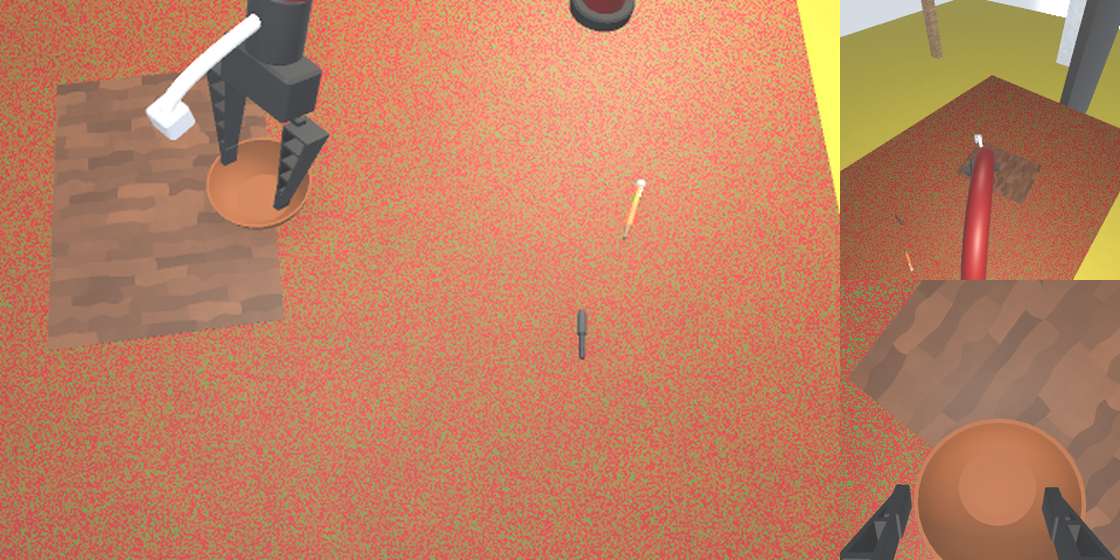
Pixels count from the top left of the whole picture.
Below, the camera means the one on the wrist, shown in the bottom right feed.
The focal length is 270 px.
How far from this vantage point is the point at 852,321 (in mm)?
235

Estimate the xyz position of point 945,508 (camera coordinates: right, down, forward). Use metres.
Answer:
(-0.029, 0.074, 0.227)

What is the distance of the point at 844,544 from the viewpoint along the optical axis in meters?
0.25

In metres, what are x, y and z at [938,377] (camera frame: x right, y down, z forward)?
(-0.036, -0.038, 0.235)

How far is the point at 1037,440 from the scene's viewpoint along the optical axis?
208 millimetres

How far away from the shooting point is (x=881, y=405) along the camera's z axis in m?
0.24

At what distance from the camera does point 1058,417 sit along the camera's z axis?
233 millimetres

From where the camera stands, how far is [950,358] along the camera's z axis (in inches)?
9.19

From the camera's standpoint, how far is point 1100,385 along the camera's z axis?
0.755ft

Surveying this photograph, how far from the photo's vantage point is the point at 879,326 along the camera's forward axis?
9.23 inches

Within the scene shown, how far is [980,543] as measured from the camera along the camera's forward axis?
0.23m

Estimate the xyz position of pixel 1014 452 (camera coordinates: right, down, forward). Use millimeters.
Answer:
(29, 28, 231)
